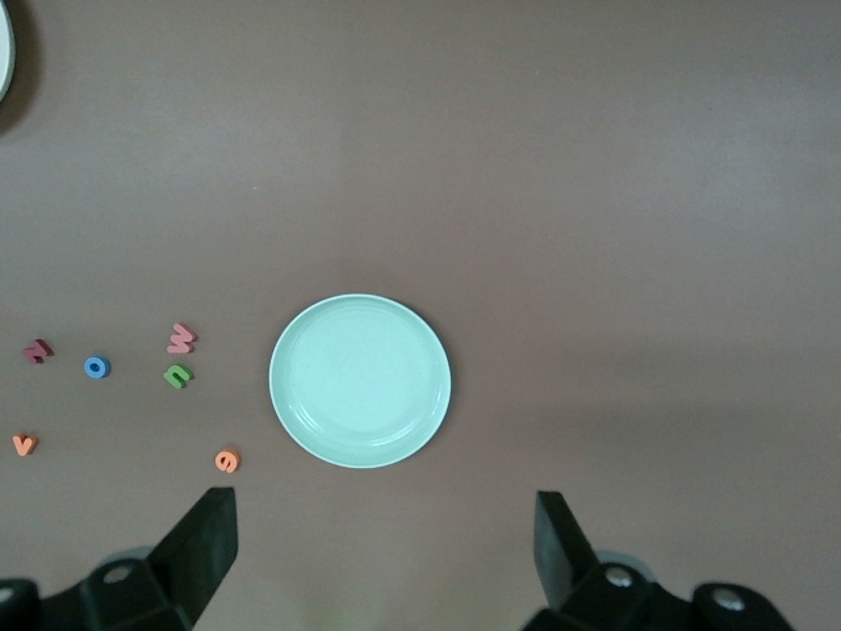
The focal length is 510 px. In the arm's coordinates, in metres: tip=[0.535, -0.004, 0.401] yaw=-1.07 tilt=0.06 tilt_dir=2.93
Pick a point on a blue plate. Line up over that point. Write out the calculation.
Blue plate: at (358, 368)
Going straight down, the gripper lands at: (424, 313)
Gap right in the image: about -0.075 m
Gap up in the image: about -0.062 m
Image right, in the arm's axes = (cos(yaw), sin(yaw)) = (cos(-1.07), sin(-1.07)) = (0.480, -0.877)
Image up, in the arm's axes = (-sin(yaw), cos(yaw)) = (0.877, 0.480)
Move = gap right * image right + gap up * image up = -0.075 * (0.480, -0.877) + (-0.062) * (0.877, 0.480) = (-0.090, 0.036) m
Target = tip + move = (0.535, -0.004) + (-0.090, 0.036) = (0.445, 0.032) m
Length of the move = sqrt((-0.090)^2 + 0.036^2) = 0.097 m
Already lined up (within 0.02 m)? 0.097 >= 0.02, so no
